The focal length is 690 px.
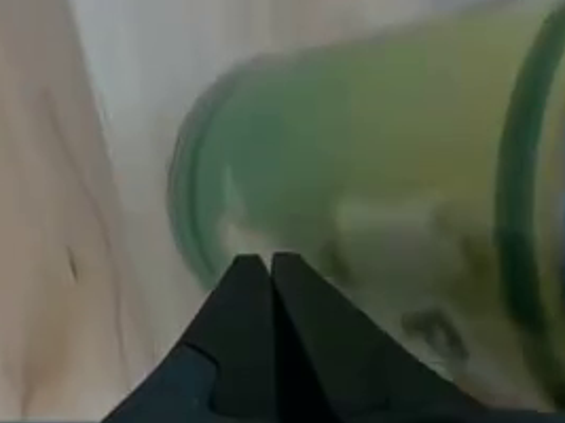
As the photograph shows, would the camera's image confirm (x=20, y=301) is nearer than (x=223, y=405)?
No

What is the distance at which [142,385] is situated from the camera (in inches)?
2.54

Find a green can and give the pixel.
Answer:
[415, 210]

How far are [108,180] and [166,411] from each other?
245 millimetres

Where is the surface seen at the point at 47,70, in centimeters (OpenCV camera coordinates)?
(-9.9, -5.9, 27.6)

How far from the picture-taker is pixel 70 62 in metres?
0.28

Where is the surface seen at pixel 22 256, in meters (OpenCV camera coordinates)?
(-0.108, 0.019, 0.274)

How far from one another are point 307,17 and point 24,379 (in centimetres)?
19.7

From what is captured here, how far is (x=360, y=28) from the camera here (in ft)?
0.58

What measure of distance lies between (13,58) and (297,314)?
228 millimetres

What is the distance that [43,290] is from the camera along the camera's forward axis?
0.28 meters

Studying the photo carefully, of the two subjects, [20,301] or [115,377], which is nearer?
[20,301]

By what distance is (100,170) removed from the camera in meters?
0.29

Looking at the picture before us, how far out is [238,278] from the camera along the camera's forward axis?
94mm

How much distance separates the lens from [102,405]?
29.7cm

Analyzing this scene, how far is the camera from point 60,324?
0.28 m

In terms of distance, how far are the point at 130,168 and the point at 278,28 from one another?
0.506ft

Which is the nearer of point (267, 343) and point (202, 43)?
point (267, 343)
